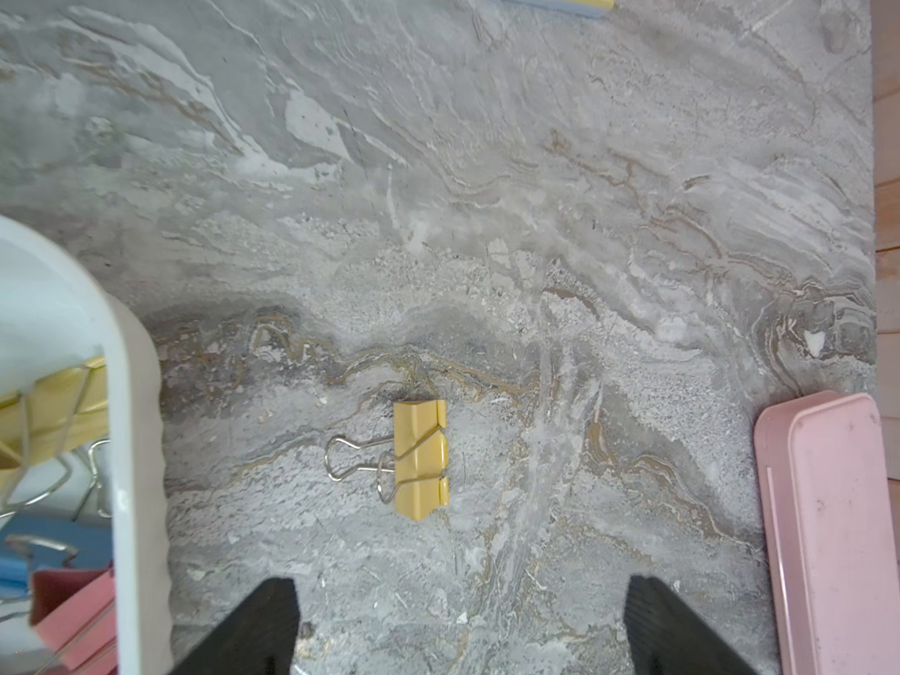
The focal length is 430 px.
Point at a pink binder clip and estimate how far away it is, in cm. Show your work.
Position in the image: (75, 596)
Opposite edges: (71, 570), (74, 669)
Span in pixels = sqrt((74 - 71)^2 + (669 - 570)^2) = 99 px
Physical span: about 3.5 cm
Depth = focal length * physical span / span in pixels = 430 * 3.5 / 99 = 15.2 cm
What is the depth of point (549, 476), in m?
0.25
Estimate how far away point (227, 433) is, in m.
0.20
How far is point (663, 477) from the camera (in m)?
0.28
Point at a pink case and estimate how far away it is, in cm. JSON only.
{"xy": [819, 434], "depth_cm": 27.8}
